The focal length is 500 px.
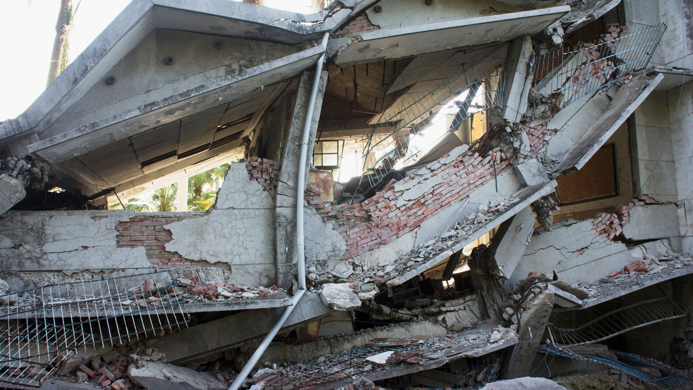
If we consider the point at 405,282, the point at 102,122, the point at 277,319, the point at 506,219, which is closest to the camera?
the point at 102,122

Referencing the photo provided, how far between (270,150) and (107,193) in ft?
12.2

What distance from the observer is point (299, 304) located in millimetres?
7124

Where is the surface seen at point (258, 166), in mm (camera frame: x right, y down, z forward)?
(-1354, -434, 7698)

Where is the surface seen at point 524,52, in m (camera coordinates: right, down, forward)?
(3.27, -2.61, 9.18)

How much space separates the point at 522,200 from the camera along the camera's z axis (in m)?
8.17

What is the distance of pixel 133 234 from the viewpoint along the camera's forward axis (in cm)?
695

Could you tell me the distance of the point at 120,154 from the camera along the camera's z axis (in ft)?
25.6

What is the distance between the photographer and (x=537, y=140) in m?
9.38

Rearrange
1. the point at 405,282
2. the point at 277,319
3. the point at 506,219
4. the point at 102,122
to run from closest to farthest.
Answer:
the point at 102,122 → the point at 277,319 → the point at 506,219 → the point at 405,282

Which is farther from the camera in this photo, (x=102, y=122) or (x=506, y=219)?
(x=506, y=219)

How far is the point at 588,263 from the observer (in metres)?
9.71

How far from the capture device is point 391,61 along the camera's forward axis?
9.96m

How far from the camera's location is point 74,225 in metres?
6.70

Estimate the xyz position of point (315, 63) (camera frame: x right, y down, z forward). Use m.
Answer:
(-0.47, -1.98, 7.54)

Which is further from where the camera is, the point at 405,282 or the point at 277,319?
the point at 405,282

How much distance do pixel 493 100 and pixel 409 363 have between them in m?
5.13

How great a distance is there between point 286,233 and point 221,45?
287cm

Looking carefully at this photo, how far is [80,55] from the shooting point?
5.90m

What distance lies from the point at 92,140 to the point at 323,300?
3681 mm

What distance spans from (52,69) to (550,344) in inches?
609

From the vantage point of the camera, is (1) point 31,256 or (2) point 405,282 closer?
(1) point 31,256

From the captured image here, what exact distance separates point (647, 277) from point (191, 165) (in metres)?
9.93
